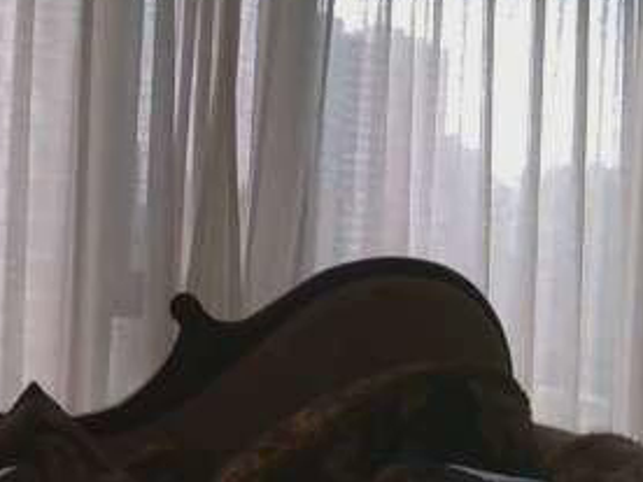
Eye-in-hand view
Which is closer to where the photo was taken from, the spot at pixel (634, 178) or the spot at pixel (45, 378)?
spot at pixel (45, 378)
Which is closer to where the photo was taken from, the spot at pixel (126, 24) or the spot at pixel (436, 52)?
spot at pixel (126, 24)
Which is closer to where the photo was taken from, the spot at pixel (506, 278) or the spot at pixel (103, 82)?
spot at pixel (103, 82)
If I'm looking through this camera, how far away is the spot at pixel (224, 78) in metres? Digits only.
2.55
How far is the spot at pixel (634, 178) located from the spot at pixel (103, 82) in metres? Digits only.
1.78
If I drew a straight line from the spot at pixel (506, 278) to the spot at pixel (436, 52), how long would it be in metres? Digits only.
0.72
